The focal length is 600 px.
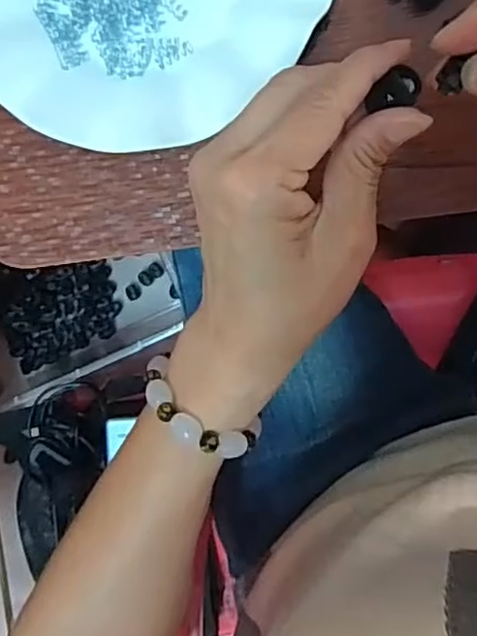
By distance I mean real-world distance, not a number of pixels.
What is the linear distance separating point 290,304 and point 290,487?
9.35 inches

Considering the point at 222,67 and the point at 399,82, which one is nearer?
the point at 399,82

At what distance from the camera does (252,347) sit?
0.234 metres

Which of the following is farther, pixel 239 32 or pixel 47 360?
pixel 47 360

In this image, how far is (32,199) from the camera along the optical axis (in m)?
0.310

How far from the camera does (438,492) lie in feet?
1.154

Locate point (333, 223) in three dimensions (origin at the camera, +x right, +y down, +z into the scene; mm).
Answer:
(35, -35, 221)

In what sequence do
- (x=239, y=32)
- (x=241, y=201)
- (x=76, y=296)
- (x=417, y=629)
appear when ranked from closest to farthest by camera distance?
1. (x=241, y=201)
2. (x=417, y=629)
3. (x=239, y=32)
4. (x=76, y=296)

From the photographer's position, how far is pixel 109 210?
309 millimetres

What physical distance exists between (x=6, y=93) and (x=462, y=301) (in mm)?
388

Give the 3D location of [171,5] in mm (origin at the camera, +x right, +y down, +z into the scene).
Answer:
(-34, -157, 282)

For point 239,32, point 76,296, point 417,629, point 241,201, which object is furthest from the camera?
point 76,296

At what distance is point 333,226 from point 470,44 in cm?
7.8

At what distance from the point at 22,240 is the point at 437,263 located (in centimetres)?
35.4

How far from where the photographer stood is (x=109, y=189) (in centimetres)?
30.8

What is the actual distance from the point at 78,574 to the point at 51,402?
0.407m

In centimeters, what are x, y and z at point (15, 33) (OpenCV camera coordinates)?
(-11.1, -14.1, 28.1)

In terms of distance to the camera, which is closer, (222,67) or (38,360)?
(222,67)

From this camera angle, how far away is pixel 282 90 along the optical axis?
215 millimetres

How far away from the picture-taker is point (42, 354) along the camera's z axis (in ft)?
2.725

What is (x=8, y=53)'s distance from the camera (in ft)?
0.920

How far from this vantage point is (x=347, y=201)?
221mm

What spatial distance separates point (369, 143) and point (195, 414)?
0.424 ft
